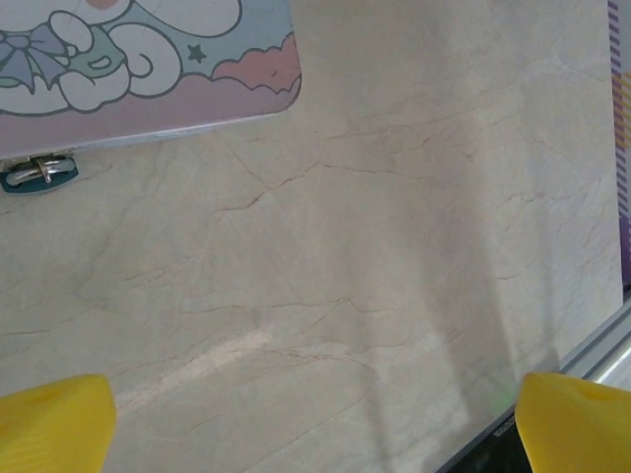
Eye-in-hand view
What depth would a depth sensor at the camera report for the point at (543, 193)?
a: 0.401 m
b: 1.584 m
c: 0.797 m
a
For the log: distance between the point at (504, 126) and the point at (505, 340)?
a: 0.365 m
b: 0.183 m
b
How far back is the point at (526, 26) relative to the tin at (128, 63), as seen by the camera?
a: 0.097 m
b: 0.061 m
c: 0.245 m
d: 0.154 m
c
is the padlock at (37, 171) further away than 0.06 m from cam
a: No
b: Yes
b
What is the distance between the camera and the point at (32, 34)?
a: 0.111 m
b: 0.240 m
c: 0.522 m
a
